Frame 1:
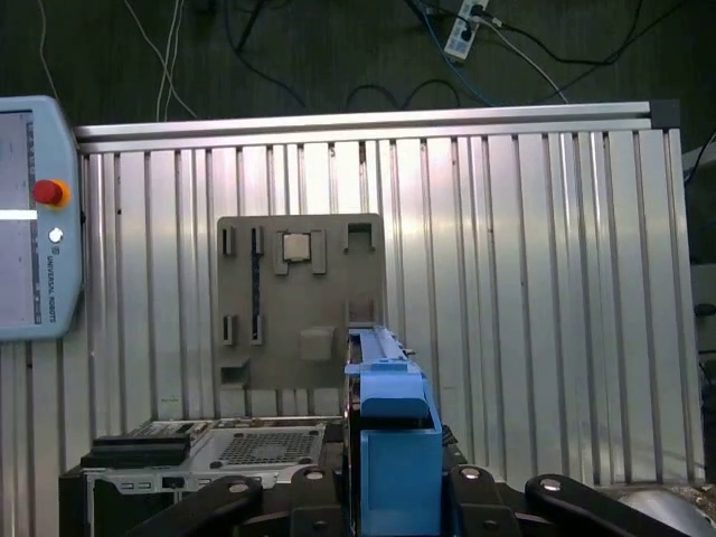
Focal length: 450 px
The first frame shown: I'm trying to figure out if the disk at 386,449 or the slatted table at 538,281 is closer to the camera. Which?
the disk

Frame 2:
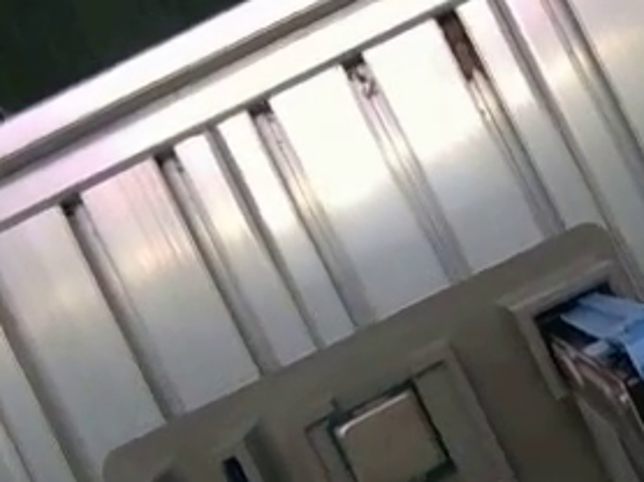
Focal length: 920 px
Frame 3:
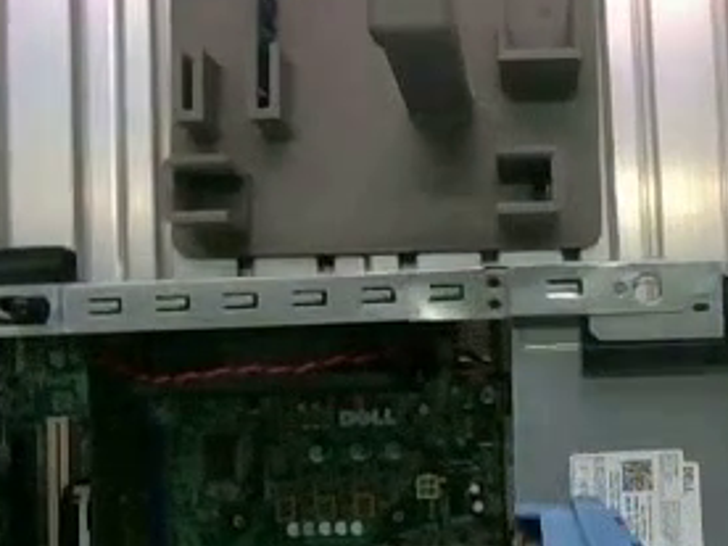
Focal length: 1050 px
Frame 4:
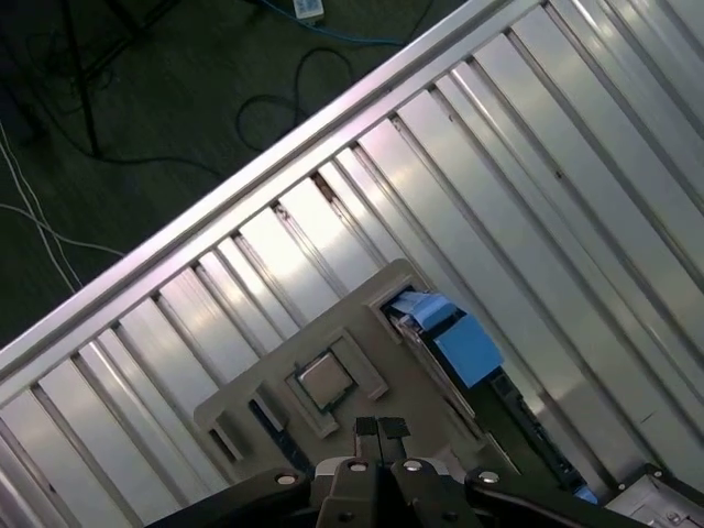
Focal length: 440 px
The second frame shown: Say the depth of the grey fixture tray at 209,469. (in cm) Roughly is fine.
34 cm

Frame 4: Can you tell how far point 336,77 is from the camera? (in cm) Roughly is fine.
121 cm

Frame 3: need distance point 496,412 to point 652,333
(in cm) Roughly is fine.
16 cm

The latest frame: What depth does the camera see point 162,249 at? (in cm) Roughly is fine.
35 cm

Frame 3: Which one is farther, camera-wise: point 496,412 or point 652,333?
point 496,412

